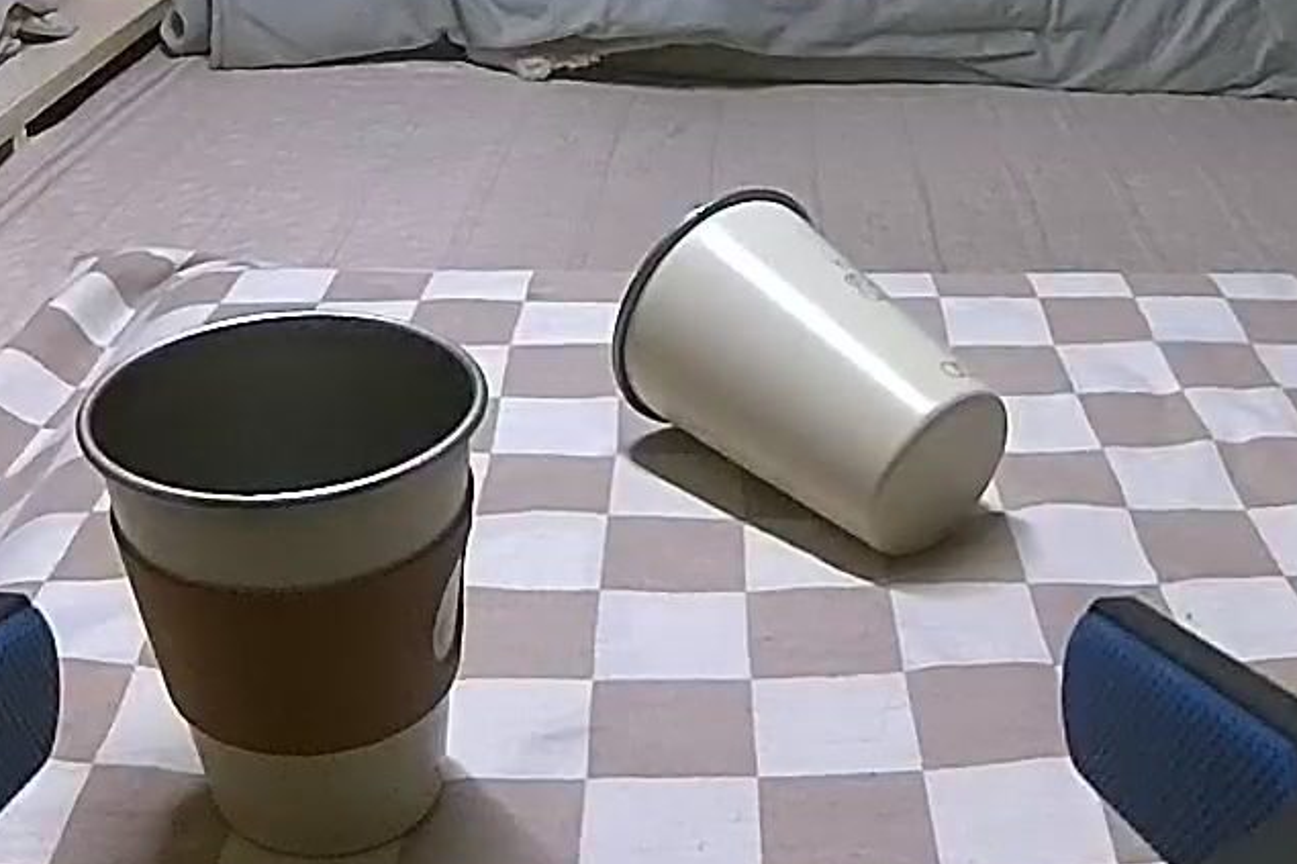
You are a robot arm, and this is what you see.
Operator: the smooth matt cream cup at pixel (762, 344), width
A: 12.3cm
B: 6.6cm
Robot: B: 6.6cm
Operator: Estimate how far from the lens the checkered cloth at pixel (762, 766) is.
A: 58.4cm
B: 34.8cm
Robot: B: 34.8cm
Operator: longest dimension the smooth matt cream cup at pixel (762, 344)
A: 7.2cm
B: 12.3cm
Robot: B: 12.3cm
